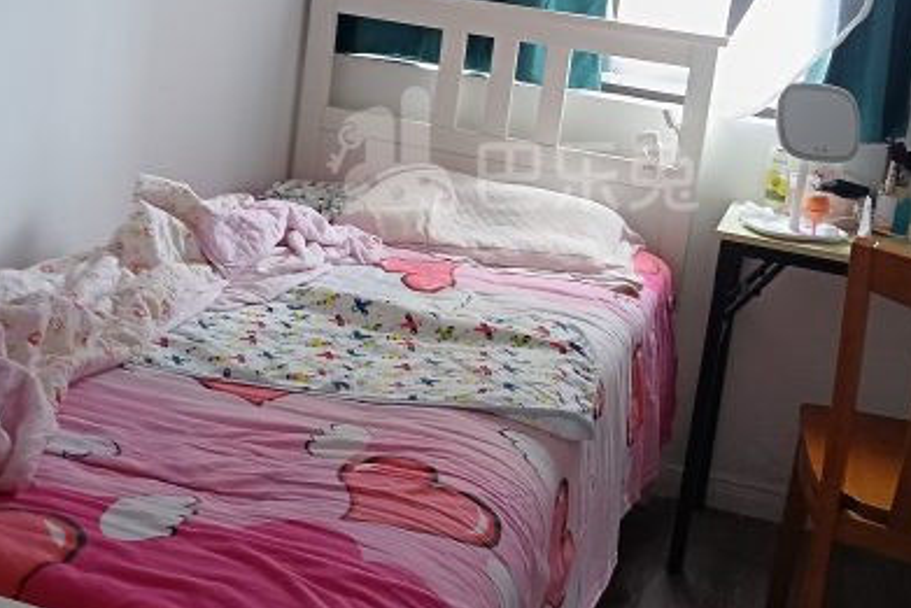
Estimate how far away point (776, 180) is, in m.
2.877
